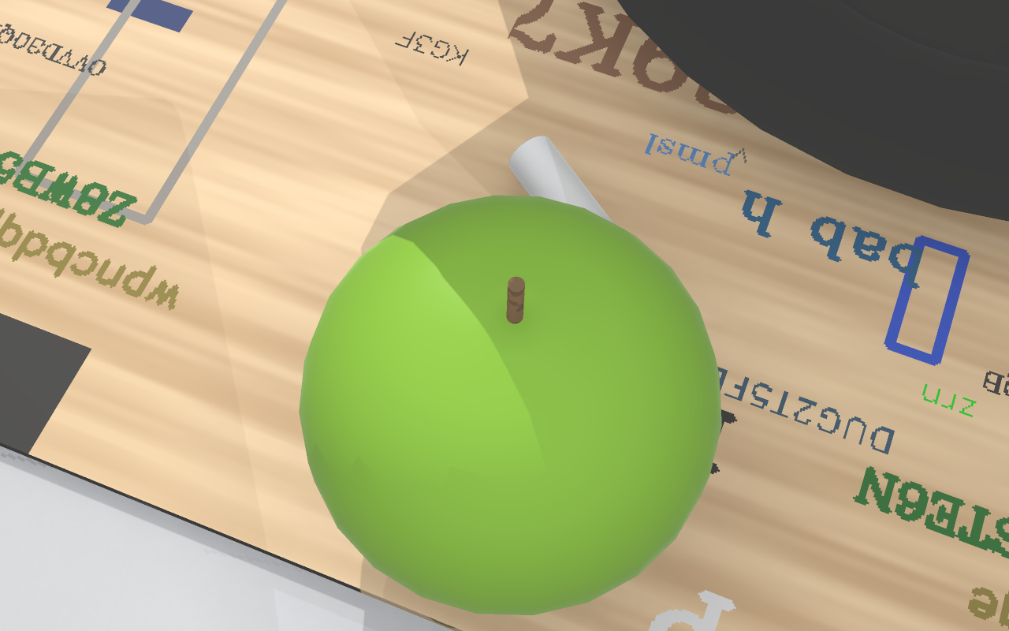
<question>What's the additional depth of the point at (376, 210) compared with the point at (306, 360)? Reply in plain English.</question>
<answer>Around 6.1 cm deeper.</answer>
<question>What distance separates the point at (929, 35) from the point at (798, 337)? Reply in plain English.</question>
<answer>roughly 8.4 cm</answer>
<question>Distance, the point at (505, 557) to the point at (376, 210)? Reply in plain English.</question>
<answer>About 10.6 cm.</answer>
<question>Which is closer: the point at (787, 96), the point at (567, 380)? Reply in plain English.</question>
<answer>I'd say the point at (567, 380).</answer>
<question>Distance of the point at (798, 337) from the lens? Reply in plain English.</question>
<answer>Roughly 27.2 cm from the viewpoint.</answer>
<question>what depth is the point at (505, 557) at
Reply in plain English.</question>
<answer>It's roughly 20.0 cm from the lens.</answer>
<question>Give me the depth of the point at (929, 35). Reply in plain English.</question>
<answer>Looks like 30.3 cm.</answer>
